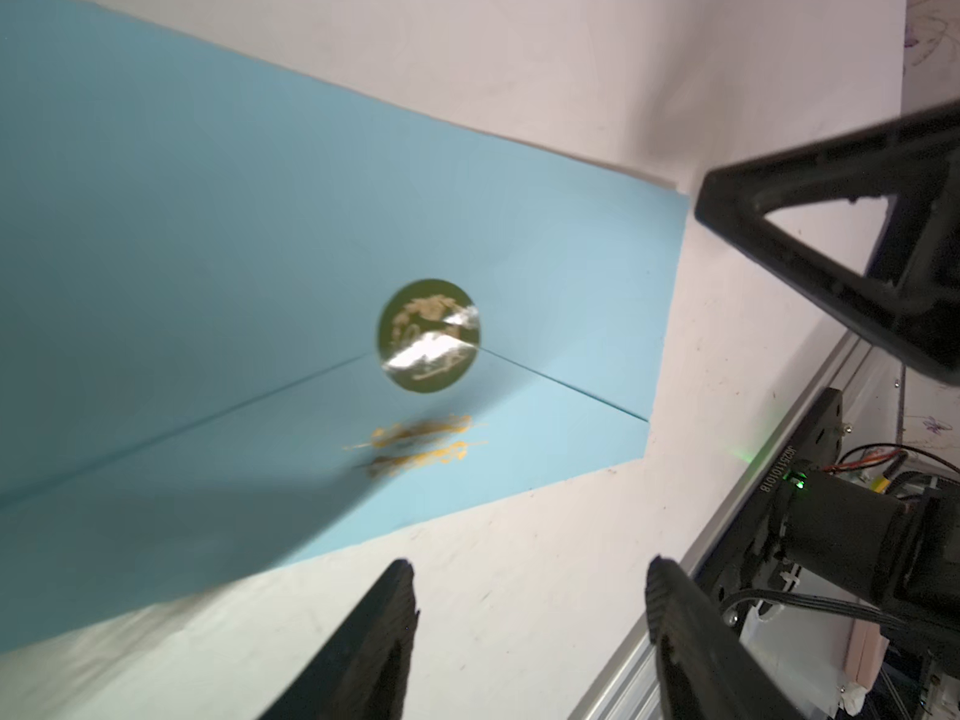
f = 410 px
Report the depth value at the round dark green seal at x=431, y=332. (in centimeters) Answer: 11.7 cm
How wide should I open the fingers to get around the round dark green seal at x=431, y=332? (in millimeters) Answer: 29 mm
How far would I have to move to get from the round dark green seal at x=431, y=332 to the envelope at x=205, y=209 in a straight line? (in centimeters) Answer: 5.4 cm
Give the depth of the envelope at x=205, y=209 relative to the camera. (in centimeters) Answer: 8.3 cm
